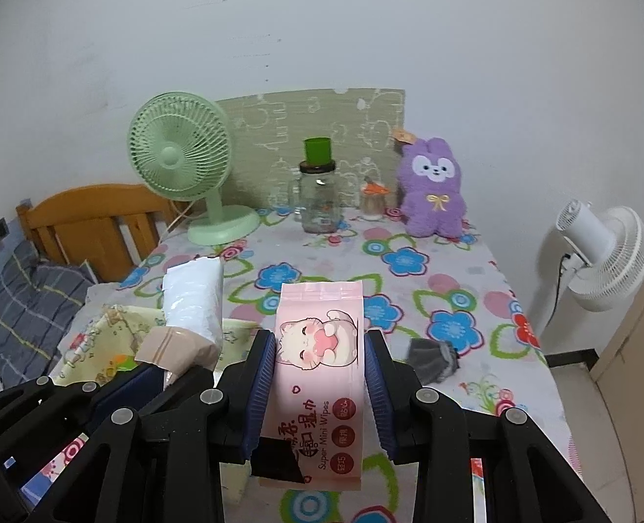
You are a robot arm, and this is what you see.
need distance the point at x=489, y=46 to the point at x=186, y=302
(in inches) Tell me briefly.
approx 29.4 in
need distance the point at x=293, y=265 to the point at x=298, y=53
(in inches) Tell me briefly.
approx 18.1 in
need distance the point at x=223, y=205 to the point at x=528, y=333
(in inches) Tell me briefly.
approx 29.1 in
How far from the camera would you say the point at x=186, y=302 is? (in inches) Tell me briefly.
5.6 in from the camera.
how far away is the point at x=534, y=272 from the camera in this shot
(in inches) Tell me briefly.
29.9 in from the camera.
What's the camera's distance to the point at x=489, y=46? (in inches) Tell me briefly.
Close to 18.4 in.
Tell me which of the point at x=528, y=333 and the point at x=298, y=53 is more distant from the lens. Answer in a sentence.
The point at x=298, y=53 is the farther one.
